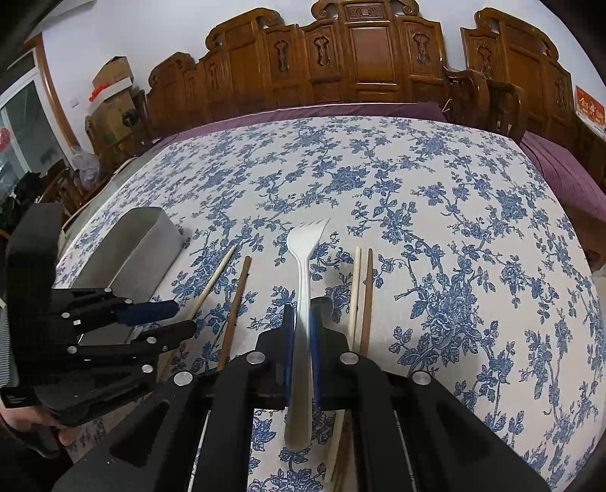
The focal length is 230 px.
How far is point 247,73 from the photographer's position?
1.007m

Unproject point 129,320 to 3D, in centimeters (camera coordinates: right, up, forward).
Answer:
(-14.0, -5.3, 14.7)

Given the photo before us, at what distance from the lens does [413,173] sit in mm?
277

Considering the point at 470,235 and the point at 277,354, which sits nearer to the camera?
the point at 277,354

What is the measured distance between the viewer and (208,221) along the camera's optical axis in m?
0.295

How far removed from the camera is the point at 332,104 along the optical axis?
3.013 feet

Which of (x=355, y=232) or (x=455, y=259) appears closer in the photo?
(x=455, y=259)

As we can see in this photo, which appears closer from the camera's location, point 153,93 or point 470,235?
point 470,235

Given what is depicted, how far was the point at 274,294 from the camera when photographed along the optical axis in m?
0.201

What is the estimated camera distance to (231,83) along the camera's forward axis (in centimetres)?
106.9

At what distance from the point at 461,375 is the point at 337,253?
0.499ft

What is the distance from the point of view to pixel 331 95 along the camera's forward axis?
0.943 metres

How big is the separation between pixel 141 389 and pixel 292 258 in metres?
0.171

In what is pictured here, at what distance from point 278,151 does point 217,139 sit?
0.276m

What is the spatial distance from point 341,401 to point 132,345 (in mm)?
137

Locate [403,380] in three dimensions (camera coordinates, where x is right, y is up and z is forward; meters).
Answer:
(0.037, -0.045, 0.070)

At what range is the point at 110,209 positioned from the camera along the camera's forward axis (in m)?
0.473

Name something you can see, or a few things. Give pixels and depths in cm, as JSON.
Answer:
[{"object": "metal bin", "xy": [133, 242], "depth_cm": 29.9}, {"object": "white fork", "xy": [305, 265], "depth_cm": 12.9}]
